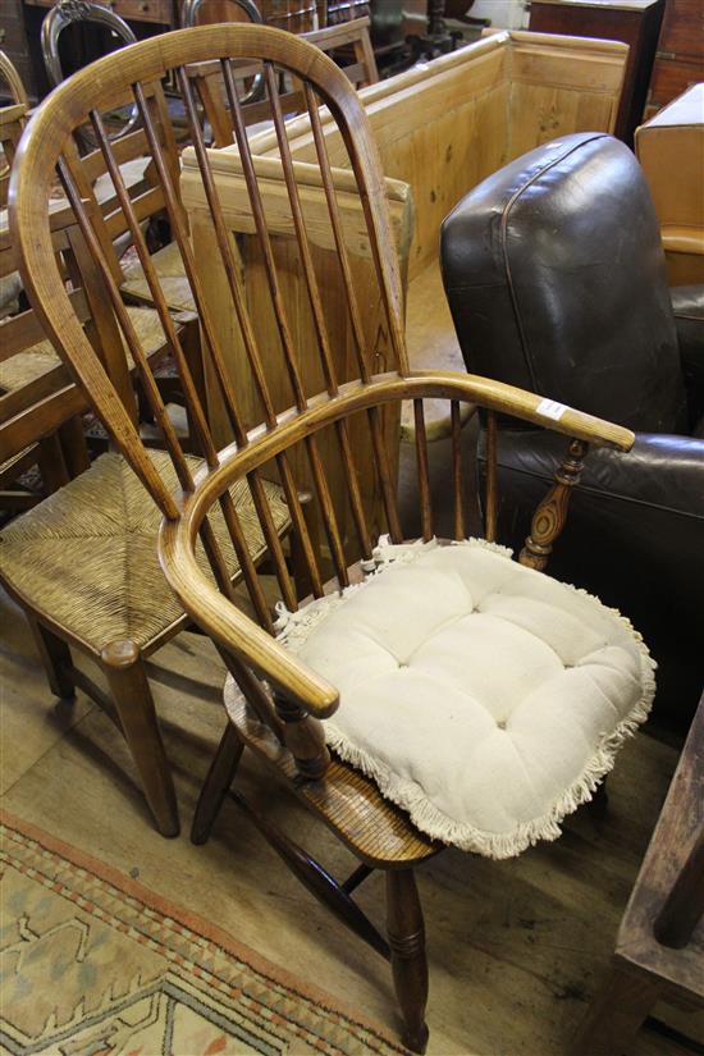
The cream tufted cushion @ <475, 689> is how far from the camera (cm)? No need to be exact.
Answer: Somewhere near 130cm.
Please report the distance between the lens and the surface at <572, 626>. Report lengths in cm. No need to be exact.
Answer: The surface at <572, 626> sits about 138cm away.
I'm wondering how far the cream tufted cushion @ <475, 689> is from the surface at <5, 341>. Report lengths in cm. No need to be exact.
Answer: Looks like 76cm.
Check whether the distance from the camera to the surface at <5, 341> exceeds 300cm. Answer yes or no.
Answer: No.
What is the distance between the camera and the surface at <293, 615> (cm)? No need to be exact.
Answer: I'd say 142cm.
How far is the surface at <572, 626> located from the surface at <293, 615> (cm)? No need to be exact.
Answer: Straight line: 33cm.
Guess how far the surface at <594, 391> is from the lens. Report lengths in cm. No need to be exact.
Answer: That's 160cm.
